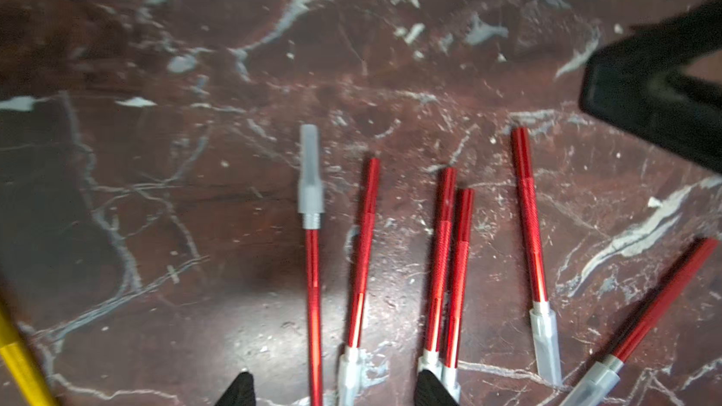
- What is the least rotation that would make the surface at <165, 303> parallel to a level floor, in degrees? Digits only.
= 0
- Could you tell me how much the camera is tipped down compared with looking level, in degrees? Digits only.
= 77
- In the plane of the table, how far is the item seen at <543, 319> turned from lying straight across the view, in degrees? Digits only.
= 79
